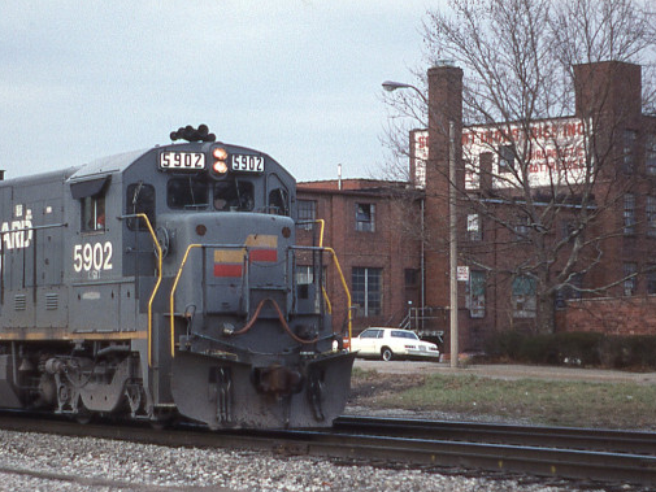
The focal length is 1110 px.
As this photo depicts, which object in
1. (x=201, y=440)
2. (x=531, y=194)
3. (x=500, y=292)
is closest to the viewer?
(x=201, y=440)

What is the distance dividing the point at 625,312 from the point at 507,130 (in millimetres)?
14057

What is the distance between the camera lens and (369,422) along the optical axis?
15.7 metres

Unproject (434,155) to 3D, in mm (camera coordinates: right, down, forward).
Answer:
(3185, -2724, 33404)

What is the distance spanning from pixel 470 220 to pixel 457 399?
16664 mm

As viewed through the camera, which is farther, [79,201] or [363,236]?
[363,236]

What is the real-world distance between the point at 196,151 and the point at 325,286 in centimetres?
234

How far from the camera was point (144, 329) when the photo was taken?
12.9 meters

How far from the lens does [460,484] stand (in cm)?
992

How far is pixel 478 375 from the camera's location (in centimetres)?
2557

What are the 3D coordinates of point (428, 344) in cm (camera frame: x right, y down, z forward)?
(386, 382, 4312)

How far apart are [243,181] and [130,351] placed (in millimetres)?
2735

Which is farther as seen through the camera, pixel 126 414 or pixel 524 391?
pixel 524 391

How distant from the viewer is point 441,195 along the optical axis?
3285 cm

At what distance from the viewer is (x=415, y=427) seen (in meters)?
14.6

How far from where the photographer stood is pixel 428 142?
114 feet

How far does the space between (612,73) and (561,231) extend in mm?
8448

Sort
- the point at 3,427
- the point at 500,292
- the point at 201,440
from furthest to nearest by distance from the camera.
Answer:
the point at 500,292, the point at 3,427, the point at 201,440

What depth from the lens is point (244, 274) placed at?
43.4ft

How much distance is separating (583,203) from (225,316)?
20.5 m

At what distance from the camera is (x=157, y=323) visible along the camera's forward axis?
42.0 feet

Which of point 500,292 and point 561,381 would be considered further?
point 500,292

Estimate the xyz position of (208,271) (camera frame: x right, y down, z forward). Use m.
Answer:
(-1.41, 0.31, 13.05)
